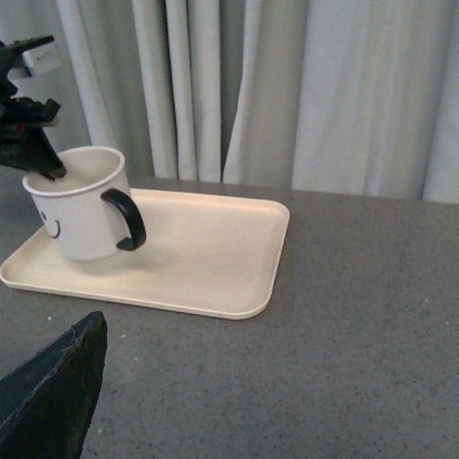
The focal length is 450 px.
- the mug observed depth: 43.2 cm
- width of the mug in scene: 9.0 cm
